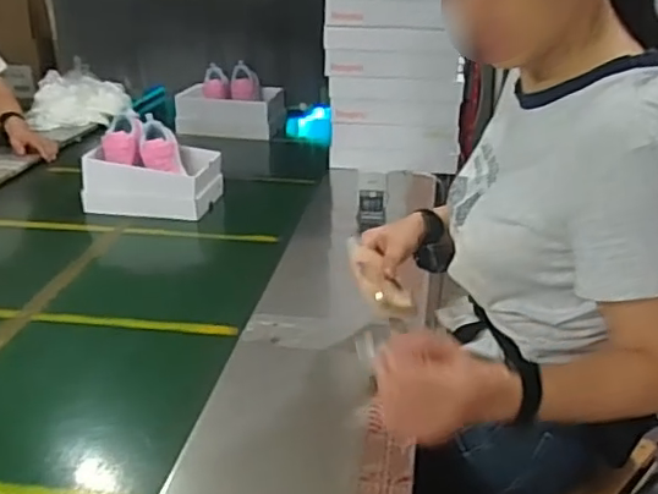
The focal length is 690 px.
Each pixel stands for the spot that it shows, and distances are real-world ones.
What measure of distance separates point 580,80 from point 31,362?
0.83m

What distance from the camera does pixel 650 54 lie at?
0.70 m

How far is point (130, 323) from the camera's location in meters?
1.10

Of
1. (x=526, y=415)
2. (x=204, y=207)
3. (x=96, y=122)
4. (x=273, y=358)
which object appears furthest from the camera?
(x=96, y=122)

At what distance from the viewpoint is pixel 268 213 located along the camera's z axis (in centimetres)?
174.8

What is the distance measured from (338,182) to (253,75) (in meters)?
0.61

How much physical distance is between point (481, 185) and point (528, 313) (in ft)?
0.56

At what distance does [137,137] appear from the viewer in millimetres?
1508

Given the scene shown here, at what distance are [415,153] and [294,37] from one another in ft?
2.17

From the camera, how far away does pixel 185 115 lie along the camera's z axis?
209.1 cm

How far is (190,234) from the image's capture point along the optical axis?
4.853 feet

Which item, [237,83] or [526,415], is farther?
[237,83]

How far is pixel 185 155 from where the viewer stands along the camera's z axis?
154.9cm

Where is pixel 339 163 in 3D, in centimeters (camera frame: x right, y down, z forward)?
(2.5, -20.5, 169.0)

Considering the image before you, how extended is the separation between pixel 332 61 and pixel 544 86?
0.89 metres

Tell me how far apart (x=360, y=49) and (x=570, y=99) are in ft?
2.98

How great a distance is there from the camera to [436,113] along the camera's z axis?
1.62 m

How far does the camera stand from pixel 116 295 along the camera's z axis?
4.786 ft

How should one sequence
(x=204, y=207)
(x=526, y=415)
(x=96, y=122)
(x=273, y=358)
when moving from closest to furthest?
(x=526, y=415) < (x=273, y=358) < (x=204, y=207) < (x=96, y=122)

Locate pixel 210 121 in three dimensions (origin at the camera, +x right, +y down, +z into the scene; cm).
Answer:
(-35.2, -37.3, 206.1)

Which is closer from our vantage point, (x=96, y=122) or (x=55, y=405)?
(x=55, y=405)

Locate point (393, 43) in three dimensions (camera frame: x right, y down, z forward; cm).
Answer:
(14.5, -45.8, 155.7)

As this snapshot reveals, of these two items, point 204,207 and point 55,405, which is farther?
point 204,207
